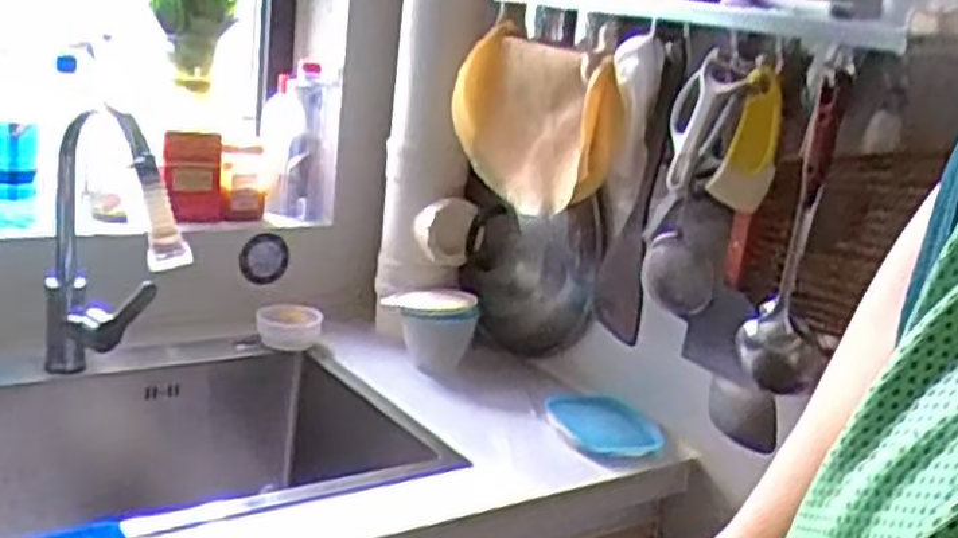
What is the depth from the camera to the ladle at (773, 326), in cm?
94.3
